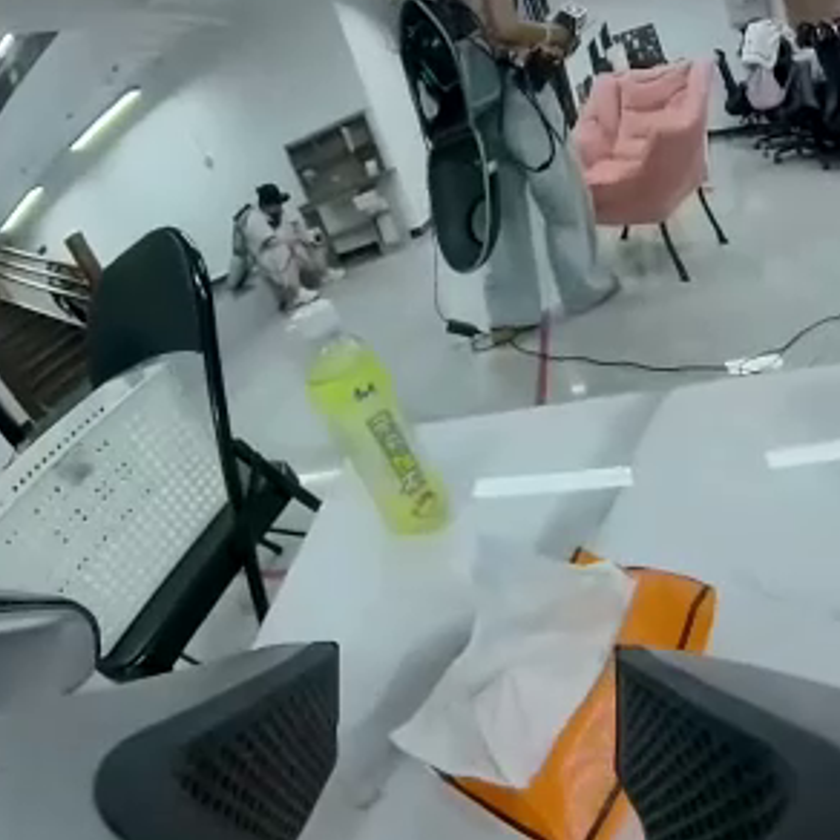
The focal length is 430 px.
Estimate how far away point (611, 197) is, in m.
1.547
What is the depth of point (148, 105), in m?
3.295
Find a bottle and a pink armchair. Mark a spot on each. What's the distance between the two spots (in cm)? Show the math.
Bottle: pixel (346, 381), depth ≈ 29.5 cm
Pink armchair: pixel (665, 168), depth ≈ 140.4 cm
Gap in the image plane ≈ 126.0 cm
Depth gap = 140.4 - 29.5 = 110.9 cm
Distance = √(gap in the image plane² + depth gap²) = √(126.0² + 110.9²) = 167.9 cm
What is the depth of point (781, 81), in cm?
241.7
